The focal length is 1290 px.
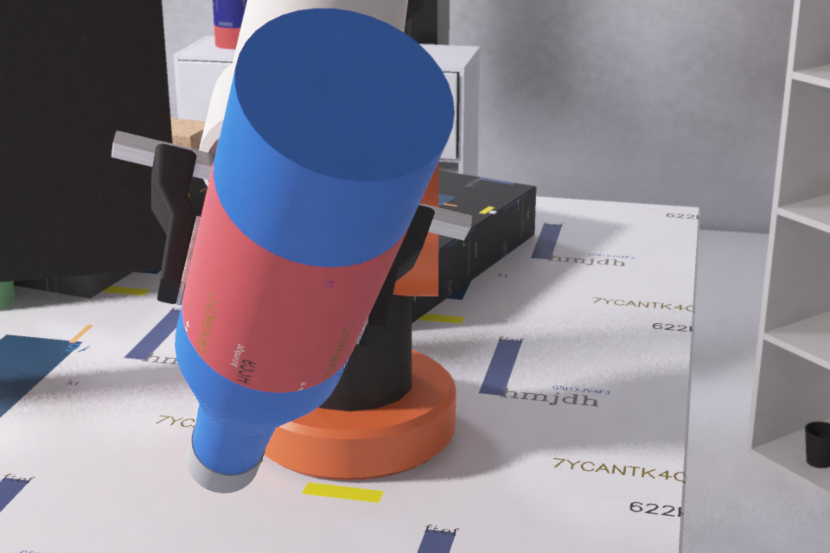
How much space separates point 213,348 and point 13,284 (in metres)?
0.708

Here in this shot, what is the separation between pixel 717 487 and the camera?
257.8cm

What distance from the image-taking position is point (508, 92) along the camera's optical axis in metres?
3.939

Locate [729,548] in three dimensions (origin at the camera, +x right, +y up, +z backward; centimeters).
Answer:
(58.1, -50.3, -238.2)

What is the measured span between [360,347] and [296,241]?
0.445m

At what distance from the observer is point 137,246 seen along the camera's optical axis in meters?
0.909

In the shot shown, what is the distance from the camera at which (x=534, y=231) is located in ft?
3.937

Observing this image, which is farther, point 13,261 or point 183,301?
point 13,261

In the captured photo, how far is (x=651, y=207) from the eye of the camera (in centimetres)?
127.5

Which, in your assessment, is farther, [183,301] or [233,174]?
[183,301]

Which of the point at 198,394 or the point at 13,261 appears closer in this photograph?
the point at 198,394

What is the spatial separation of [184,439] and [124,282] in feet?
0.941

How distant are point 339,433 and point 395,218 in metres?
0.449

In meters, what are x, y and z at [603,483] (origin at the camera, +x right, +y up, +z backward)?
(0.116, -0.127, -0.793)

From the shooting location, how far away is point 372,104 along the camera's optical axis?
343 millimetres

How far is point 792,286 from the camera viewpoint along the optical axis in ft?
8.519

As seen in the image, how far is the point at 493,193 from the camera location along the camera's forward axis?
3.822 feet
